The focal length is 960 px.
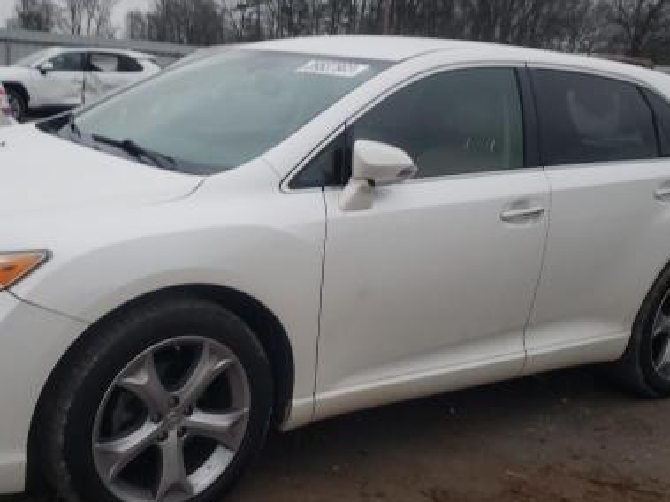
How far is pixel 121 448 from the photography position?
9.42ft

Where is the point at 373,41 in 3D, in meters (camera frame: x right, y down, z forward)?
(0.16, -0.89, 4.12)

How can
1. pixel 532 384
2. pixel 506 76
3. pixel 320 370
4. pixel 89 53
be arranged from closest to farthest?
pixel 320 370 → pixel 506 76 → pixel 532 384 → pixel 89 53

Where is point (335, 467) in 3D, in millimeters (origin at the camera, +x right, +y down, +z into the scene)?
(0, 836, 3669)

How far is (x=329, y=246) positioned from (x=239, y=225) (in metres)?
0.34

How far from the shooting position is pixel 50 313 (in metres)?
2.64

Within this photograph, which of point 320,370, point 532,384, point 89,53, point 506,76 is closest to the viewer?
point 320,370

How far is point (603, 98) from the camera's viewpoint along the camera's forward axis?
4.36 metres

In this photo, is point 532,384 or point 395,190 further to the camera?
point 532,384

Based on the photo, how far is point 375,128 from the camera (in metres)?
3.48

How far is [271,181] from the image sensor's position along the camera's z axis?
3.18 meters

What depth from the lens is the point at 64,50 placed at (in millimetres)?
18168

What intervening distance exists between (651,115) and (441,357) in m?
1.72

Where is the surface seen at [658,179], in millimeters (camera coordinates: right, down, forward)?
(1442, -317, 4357)

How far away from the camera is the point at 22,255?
2.65 m

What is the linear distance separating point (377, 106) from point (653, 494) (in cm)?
182

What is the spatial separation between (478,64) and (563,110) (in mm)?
485

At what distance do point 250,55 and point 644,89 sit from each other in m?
1.86

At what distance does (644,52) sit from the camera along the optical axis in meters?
57.1

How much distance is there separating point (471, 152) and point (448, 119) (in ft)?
0.52

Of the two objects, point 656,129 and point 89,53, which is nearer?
point 656,129

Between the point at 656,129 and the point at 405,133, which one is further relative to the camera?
the point at 656,129
